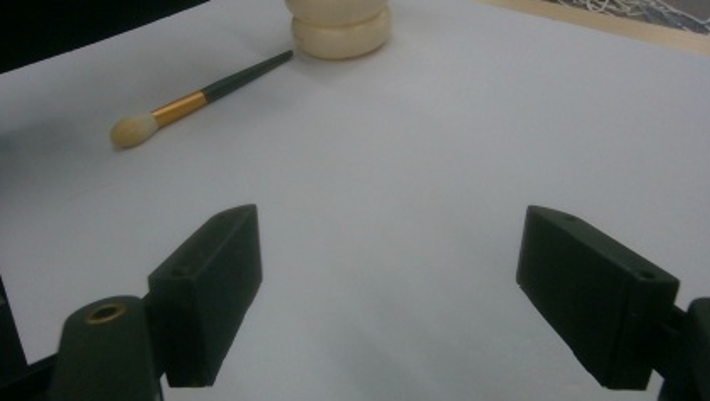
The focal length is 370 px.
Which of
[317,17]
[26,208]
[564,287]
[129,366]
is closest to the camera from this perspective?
[129,366]

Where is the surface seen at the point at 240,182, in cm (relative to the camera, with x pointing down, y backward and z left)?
(-1.2, -25.3, 7.9)

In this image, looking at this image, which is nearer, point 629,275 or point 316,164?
point 629,275

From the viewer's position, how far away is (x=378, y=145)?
0.875 feet

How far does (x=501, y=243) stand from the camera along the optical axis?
0.202m

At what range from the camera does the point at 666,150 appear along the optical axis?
0.238 m

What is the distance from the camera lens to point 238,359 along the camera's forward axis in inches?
6.76

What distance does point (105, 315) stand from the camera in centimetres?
6.4

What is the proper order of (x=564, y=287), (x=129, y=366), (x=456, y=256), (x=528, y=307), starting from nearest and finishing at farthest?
(x=129, y=366) → (x=564, y=287) → (x=528, y=307) → (x=456, y=256)

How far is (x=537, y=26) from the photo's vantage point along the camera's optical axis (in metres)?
0.374

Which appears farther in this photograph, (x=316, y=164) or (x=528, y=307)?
(x=316, y=164)

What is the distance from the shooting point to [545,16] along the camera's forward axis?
42.9cm

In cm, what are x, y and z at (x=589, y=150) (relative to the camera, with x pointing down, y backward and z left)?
(-3.4, -24.5, -15.8)

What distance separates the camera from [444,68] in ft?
1.089

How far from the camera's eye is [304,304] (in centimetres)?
18.8

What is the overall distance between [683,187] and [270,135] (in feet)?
0.899

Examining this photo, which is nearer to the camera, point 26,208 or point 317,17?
point 26,208

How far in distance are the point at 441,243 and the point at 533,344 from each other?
0.067 m

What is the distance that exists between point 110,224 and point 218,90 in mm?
150

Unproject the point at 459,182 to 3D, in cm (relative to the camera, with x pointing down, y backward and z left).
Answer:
(-1.1, -23.5, -6.7)

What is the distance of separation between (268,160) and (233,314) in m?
0.197

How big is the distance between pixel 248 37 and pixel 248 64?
6.4cm

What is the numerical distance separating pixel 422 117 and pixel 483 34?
0.154 m
